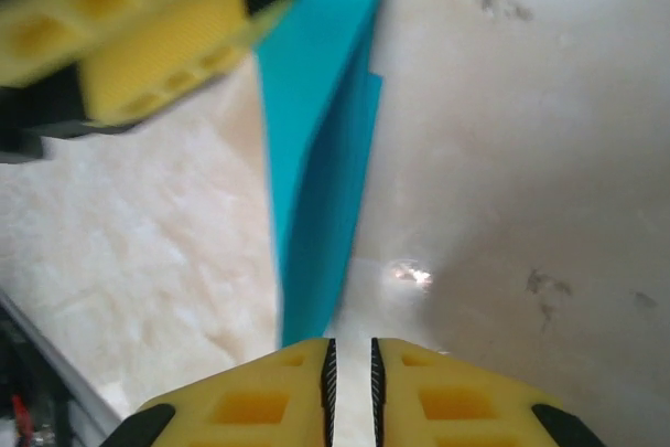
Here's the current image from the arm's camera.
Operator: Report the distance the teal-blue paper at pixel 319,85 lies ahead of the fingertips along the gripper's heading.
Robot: 1.6 inches
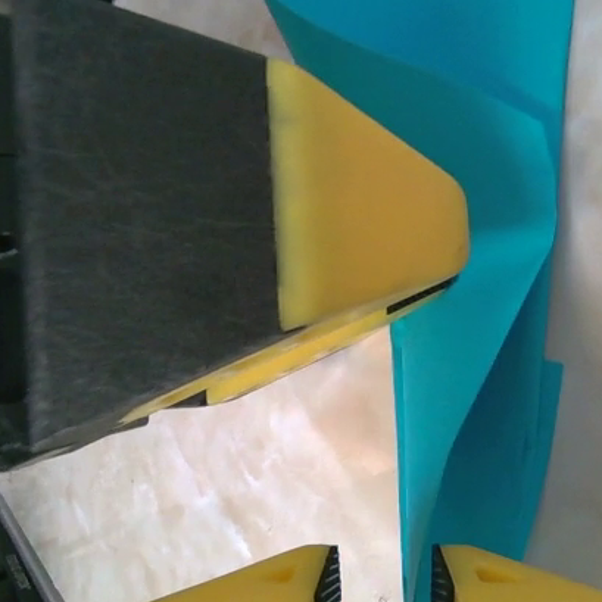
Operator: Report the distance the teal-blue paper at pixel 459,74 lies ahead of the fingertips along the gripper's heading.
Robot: 2.9 inches
